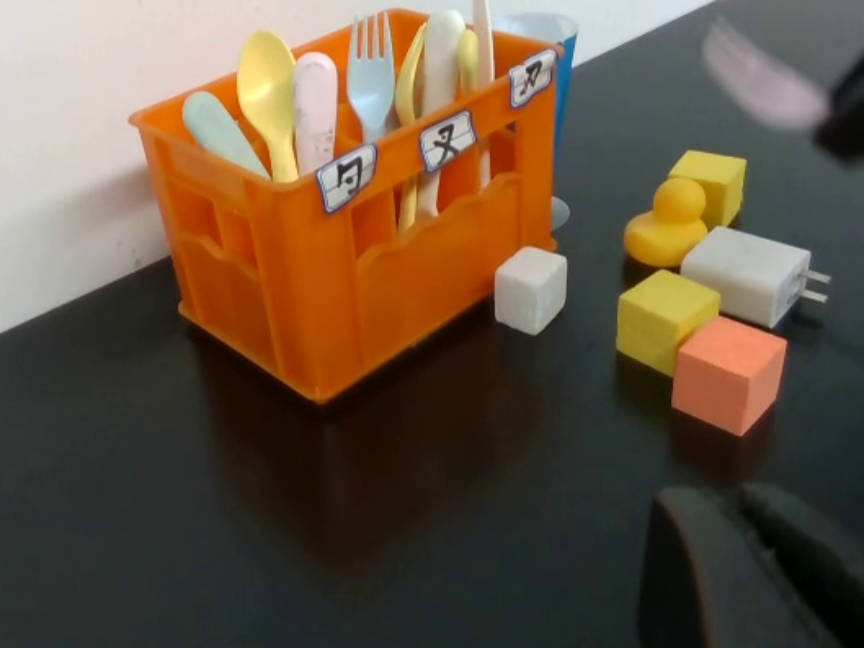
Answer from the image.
Question: If you guide a person sharing the camera's view toward the white charger at pixel (x=760, y=276) by clock directions, with 12 straight ahead, is it closer to 9 o'clock or 3 o'clock?
Options: 3 o'clock | 9 o'clock
Answer: 3 o'clock

Question: An arrow drawn on the photo from the white charger at pixel (x=760, y=276) to the white cube at pixel (x=531, y=279) points which way horizontally, left or right?
Options: right | left
Answer: left

